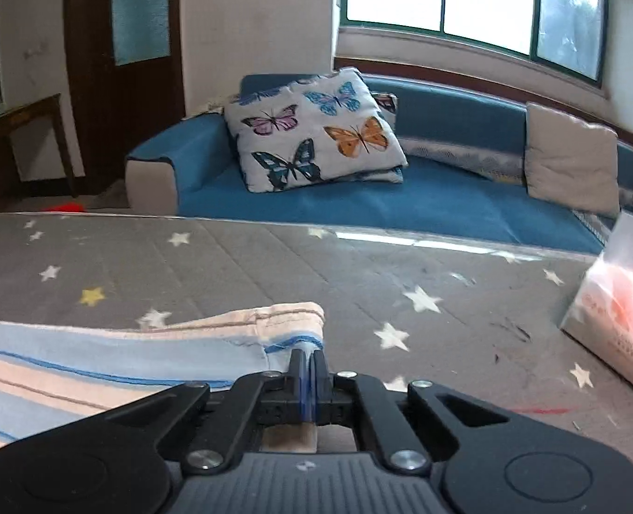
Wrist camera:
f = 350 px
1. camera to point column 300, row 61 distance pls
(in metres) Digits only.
1.527
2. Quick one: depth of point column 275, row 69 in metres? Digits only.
1.553
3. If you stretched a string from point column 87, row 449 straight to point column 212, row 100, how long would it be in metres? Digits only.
1.886
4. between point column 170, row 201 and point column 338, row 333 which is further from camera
point column 170, row 201
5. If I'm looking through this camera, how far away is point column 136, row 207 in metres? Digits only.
1.046
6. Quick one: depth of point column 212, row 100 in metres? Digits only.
1.645
